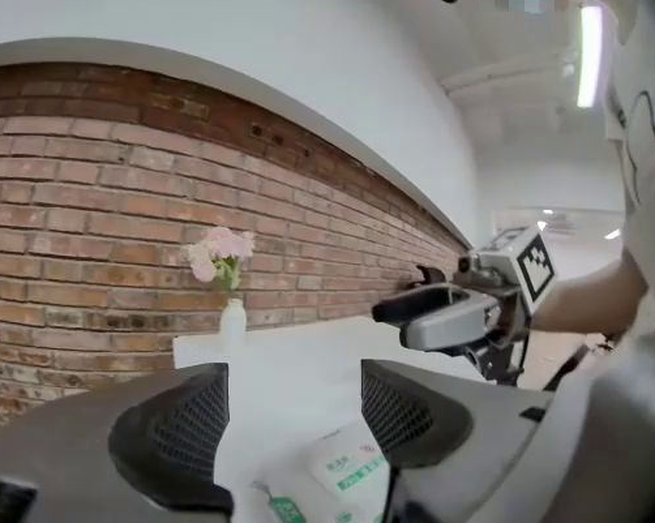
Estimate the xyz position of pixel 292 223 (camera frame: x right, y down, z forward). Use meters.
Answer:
(-0.115, -0.129, 0.649)

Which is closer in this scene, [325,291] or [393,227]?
[325,291]

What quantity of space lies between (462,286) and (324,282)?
590 mm

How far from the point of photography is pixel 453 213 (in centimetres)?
147.7

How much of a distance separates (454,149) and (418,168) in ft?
3.392

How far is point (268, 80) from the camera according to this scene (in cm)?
38.5

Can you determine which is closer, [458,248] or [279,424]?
[279,424]

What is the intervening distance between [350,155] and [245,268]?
2.155 feet

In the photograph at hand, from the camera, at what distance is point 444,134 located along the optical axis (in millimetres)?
1324

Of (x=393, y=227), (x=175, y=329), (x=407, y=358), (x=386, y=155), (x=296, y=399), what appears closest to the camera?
(x=296, y=399)

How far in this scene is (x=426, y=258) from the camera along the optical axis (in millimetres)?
1492

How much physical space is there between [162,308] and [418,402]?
0.568 m

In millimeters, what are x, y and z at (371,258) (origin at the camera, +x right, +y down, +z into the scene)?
(217, -13, 975)

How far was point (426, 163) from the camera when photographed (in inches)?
41.32

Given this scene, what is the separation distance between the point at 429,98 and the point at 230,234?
168.0cm

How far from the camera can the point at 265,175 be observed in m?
0.563

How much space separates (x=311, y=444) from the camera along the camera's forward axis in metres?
0.215

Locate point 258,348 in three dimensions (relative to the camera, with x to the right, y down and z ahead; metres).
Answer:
(-0.175, 0.233, 0.469)

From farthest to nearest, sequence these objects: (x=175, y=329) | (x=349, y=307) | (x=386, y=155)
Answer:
(x=349, y=307)
(x=386, y=155)
(x=175, y=329)

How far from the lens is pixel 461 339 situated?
141mm

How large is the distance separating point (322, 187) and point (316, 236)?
0.637 ft

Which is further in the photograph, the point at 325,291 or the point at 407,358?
the point at 325,291

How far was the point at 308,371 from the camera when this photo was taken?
41.4 cm
